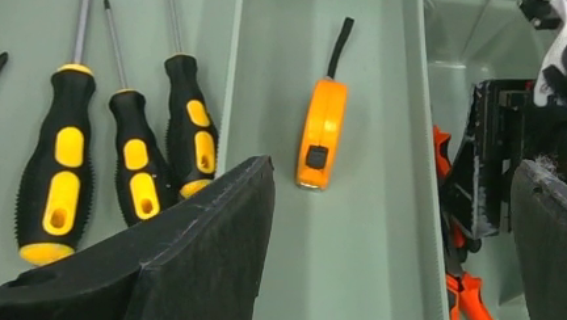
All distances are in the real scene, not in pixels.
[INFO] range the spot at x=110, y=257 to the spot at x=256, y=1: 372 mm.
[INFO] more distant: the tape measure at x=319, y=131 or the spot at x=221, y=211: The tape measure at x=319, y=131.
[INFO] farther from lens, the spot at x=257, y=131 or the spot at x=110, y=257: The spot at x=257, y=131.
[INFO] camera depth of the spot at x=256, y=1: 437 mm.
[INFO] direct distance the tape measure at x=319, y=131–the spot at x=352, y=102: 77 mm.
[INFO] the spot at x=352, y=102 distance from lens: 403 mm.
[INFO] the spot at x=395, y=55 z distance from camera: 419 mm.
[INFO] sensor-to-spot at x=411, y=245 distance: 355 mm.
